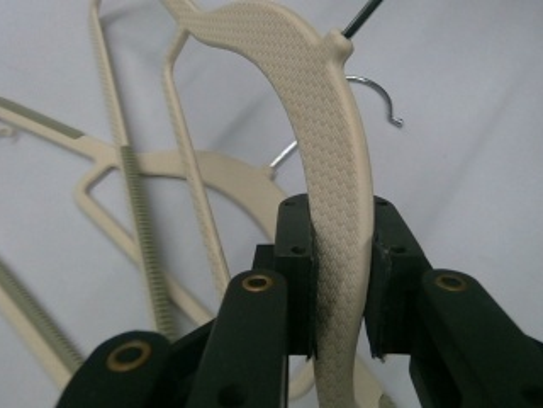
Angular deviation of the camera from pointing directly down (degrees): 27
